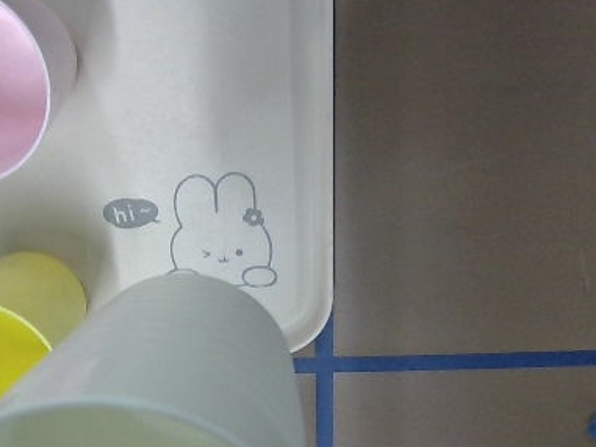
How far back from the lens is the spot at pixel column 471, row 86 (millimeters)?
Depth: 356 mm.
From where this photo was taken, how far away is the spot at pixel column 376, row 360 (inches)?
The camera is 16.0 in from the spot at pixel column 376, row 360.
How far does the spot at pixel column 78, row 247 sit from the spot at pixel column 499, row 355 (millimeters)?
That's roughly 237 mm.
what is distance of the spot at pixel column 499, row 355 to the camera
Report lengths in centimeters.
The depth is 40.9 cm.
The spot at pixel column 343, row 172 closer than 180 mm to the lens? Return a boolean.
false
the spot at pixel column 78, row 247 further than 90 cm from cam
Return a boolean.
false
